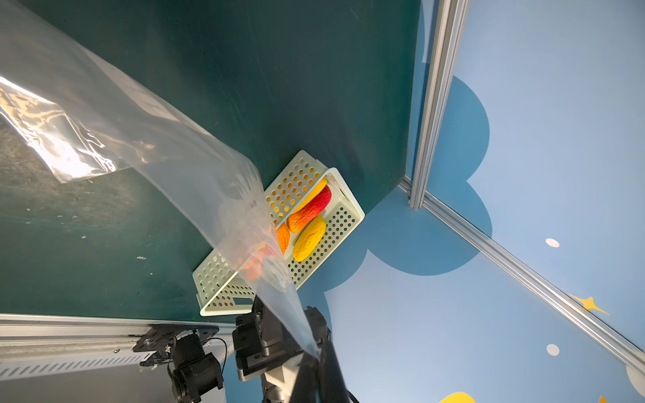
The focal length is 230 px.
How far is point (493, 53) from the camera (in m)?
0.340
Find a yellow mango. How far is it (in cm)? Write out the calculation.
Position in the image: (312, 234)
Opposite edges: (295, 260), (323, 218)
Apparent span = √((323 − 295)² + (260 − 218)²) = 50 px
True span ≈ 11.9 cm
Depth = focal length × true span ÷ apparent span = 230 × 11.9 ÷ 50 = 54.7 cm
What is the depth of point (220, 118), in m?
0.290
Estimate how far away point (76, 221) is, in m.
0.265
